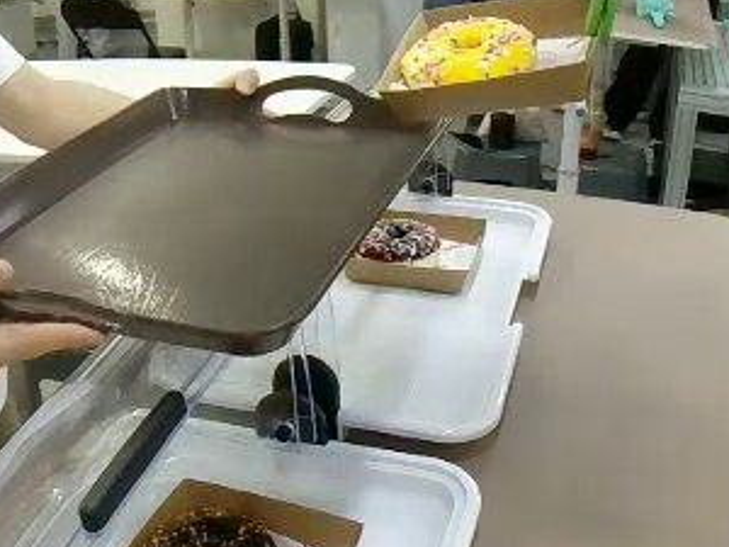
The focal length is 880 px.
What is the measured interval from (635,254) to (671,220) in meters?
0.126

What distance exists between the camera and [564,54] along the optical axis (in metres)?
0.588

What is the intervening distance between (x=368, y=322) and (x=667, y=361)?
0.955 ft

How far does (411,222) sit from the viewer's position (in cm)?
100.1

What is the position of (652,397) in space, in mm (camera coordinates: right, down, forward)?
(258, 108, 754)

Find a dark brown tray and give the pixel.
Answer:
[164,212]

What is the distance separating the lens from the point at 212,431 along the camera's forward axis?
68.2cm

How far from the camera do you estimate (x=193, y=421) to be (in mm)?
688

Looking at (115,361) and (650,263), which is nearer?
(115,361)

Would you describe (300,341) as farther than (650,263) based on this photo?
No

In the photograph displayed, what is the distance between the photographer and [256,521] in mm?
600

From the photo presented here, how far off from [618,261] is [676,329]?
0.145 metres

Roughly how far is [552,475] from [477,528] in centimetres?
8.8

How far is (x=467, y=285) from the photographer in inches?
36.02

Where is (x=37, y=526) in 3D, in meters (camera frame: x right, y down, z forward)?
(-0.243, 0.181, 0.599)

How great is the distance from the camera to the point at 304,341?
81.2cm

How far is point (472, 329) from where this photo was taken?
841 mm
